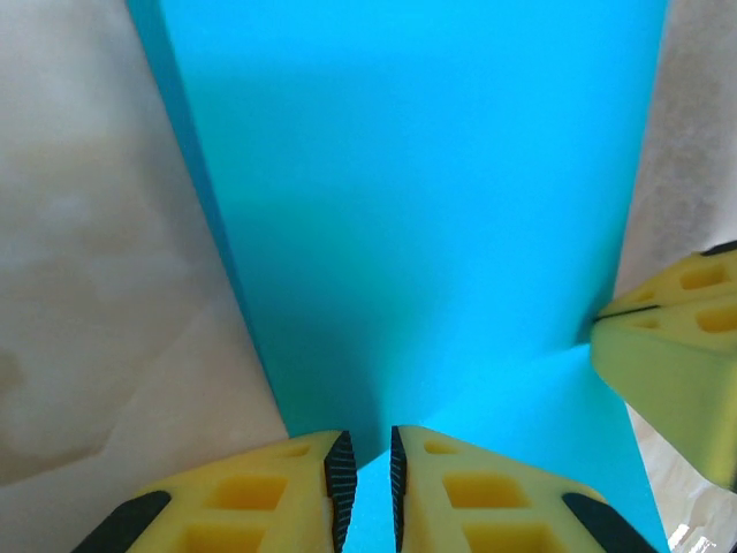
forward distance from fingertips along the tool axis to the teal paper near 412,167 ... 1.5 centimeters
